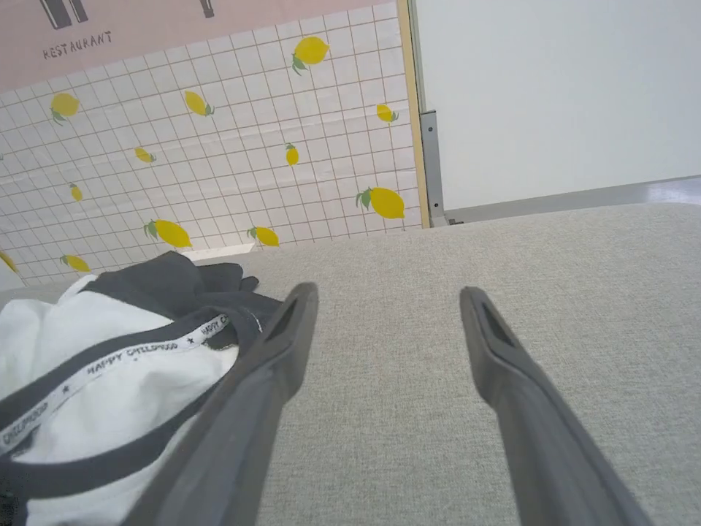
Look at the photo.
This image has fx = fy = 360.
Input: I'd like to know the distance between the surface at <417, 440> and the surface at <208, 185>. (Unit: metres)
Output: 0.881 metres
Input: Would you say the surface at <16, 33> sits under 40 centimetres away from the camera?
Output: no
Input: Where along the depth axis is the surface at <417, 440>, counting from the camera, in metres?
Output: 0.181 metres
